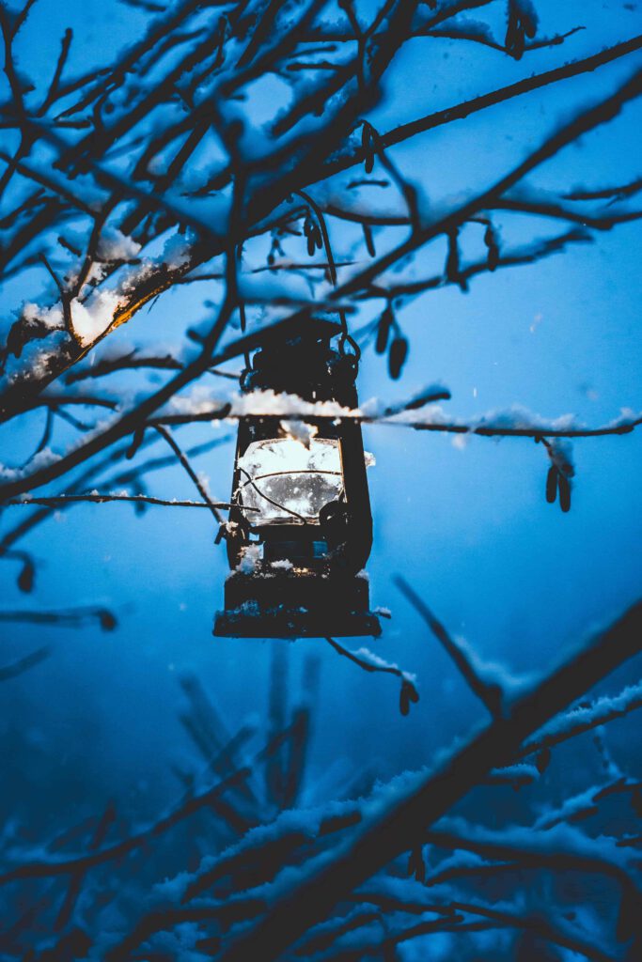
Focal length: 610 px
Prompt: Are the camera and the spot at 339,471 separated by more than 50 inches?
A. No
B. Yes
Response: A

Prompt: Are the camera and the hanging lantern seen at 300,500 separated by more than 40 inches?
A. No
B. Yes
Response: A

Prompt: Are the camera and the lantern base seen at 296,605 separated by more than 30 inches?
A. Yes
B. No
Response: B

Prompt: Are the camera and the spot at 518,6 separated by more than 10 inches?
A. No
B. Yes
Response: B

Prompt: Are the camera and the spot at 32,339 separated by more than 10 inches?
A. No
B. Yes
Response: B

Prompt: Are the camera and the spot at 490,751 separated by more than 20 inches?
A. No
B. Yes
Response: A

